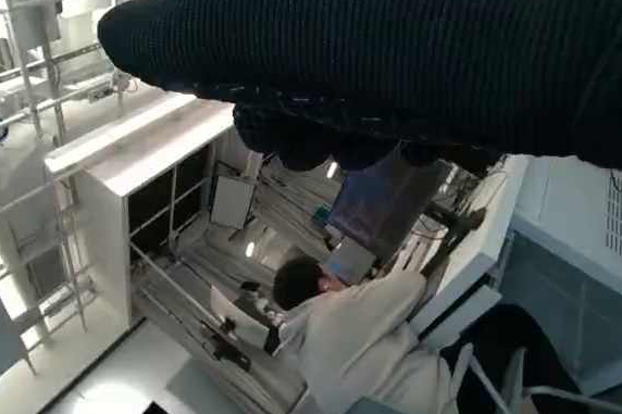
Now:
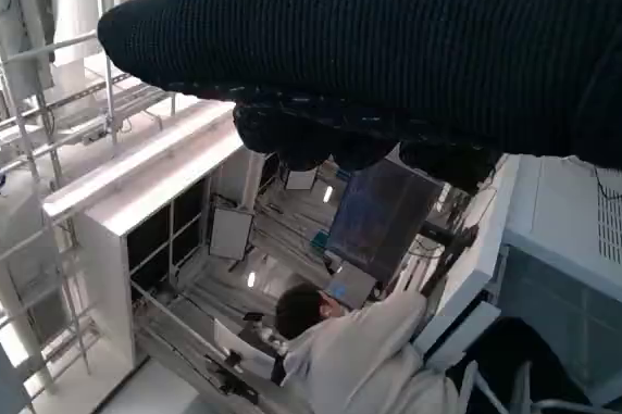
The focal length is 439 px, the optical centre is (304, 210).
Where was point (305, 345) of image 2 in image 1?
[300, 317]
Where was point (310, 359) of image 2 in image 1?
[305, 331]
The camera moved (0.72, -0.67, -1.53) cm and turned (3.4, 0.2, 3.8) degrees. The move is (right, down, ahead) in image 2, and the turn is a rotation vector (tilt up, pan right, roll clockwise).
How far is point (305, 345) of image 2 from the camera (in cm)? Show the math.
Same point in image 1: (300, 317)
Lens distortion: small
With the camera's turn undone = (300, 317) rotated by (-3.4, -0.2, -3.8) degrees = (306, 345)
Parallax in x = 306 − 305 = 1 px, too small to triangulate
Depth by eye ≈ 120.5 cm
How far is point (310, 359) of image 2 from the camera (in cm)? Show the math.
Same point in image 1: (305, 331)
Lens distortion: small
With the camera's turn undone = (305, 331) rotated by (-3.4, -0.2, -3.8) degrees = (313, 359)
Parallax in x = 313 − 310 = 3 px, too small to triangulate
Depth by eye ≈ 118.6 cm
